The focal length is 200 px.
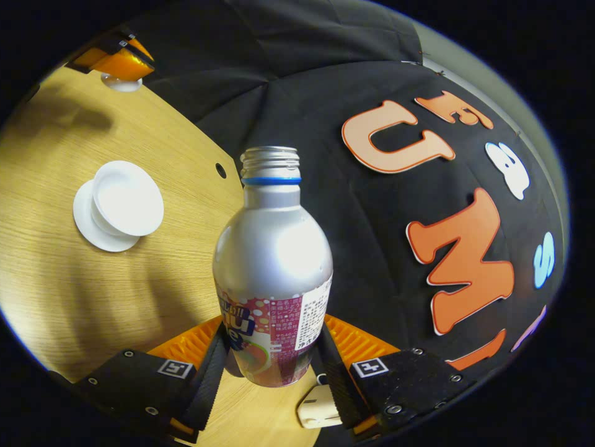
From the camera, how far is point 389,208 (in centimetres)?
47.9

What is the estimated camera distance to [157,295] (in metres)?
0.195

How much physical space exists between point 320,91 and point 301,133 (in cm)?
23.4

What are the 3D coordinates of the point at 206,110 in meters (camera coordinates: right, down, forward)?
(-0.318, -0.485, 0.573)

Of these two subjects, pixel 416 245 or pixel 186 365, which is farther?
pixel 416 245

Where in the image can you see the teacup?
(127, 198)

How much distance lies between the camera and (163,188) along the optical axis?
30.1 cm

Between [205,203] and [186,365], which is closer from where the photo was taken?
[186,365]

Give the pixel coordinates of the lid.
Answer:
(121, 82)

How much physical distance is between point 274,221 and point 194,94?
28.43 inches

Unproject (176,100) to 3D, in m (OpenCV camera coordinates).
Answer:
(-0.406, -0.508, 0.485)

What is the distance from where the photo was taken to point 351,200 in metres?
0.515

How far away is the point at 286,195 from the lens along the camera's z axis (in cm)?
8.9

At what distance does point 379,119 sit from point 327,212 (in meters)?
0.397

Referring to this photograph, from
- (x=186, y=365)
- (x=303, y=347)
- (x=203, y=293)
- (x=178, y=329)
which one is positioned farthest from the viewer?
(x=203, y=293)

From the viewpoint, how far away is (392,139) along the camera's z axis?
50.6cm

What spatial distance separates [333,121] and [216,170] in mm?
413

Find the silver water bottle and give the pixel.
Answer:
[272,261]

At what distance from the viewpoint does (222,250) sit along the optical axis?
0.087m

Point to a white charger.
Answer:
(317, 410)

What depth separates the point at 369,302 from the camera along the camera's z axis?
451 mm
